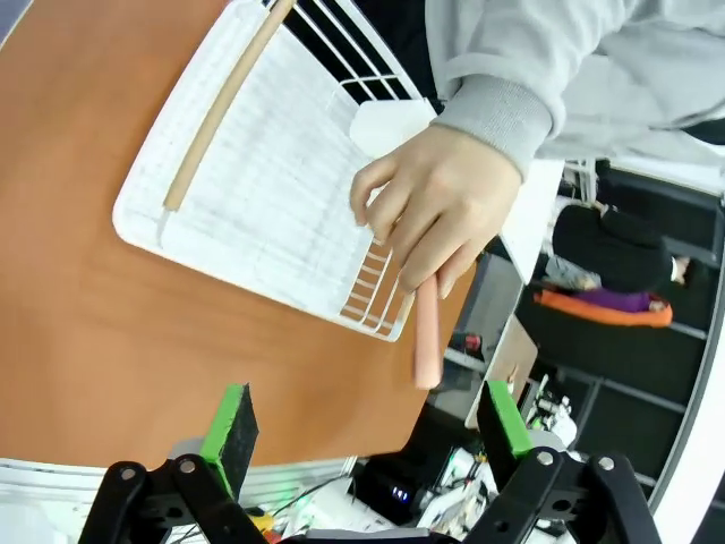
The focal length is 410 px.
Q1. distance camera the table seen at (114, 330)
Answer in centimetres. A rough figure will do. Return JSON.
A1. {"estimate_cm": 40}

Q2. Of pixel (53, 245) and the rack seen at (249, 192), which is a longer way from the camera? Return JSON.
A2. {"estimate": "rack seen at (249, 192)"}

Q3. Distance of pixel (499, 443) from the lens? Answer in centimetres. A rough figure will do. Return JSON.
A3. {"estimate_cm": 13}

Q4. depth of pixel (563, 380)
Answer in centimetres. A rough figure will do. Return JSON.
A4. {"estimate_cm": 410}

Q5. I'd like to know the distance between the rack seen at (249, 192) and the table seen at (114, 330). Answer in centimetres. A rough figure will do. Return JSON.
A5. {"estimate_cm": 24}

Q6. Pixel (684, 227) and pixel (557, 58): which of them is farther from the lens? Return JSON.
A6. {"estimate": "pixel (684, 227)"}

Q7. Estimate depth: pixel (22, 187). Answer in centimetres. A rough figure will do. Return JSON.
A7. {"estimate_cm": 28}

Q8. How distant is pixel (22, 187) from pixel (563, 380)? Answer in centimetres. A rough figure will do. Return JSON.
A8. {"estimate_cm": 475}

